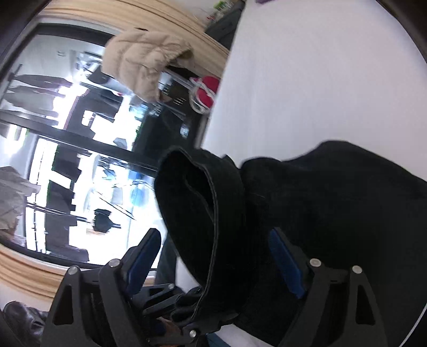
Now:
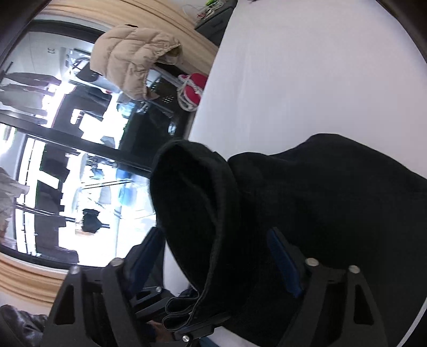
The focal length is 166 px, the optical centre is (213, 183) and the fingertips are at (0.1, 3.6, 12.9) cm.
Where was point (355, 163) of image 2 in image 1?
[360, 170]
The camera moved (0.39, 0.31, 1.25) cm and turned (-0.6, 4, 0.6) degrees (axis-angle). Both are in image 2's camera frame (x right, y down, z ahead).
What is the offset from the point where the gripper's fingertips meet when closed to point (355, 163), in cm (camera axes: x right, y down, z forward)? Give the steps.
Same point in image 1: (360, 170)
Lens distortion: too large to triangulate
Depth by eye ≈ 12.3 cm
Right of the camera ≈ 14.6 cm
Down from the camera ≈ -2.0 cm
Offset = (right, down, depth) - fingertips = (14.6, -2.0, 12.3) - (0.1, 3.6, 12.9) = (14.5, -5.6, -0.6) cm
Between the fingers? no
